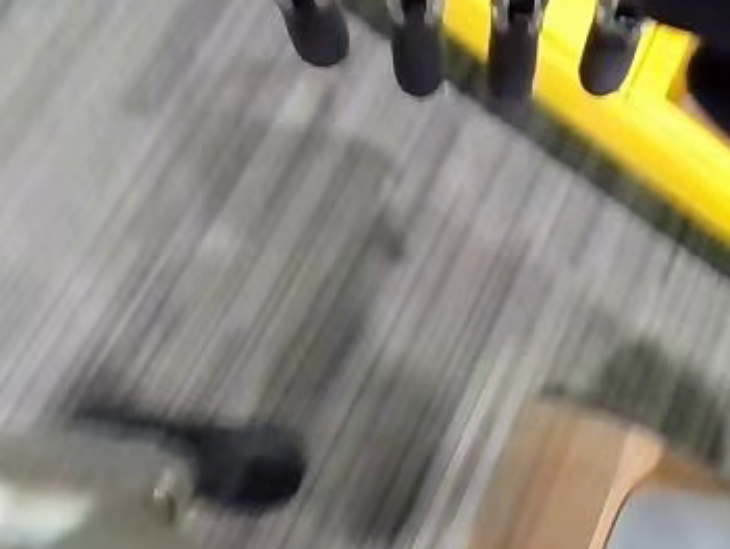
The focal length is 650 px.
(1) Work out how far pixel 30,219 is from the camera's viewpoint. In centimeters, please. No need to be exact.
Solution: 58cm
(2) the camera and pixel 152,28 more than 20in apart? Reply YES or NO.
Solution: YES
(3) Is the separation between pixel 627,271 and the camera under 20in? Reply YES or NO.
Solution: NO
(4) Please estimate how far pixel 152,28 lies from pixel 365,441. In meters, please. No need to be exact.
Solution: 0.41m
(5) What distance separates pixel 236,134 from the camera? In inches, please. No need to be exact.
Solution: 24in
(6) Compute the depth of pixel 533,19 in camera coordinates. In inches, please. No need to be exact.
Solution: 6in
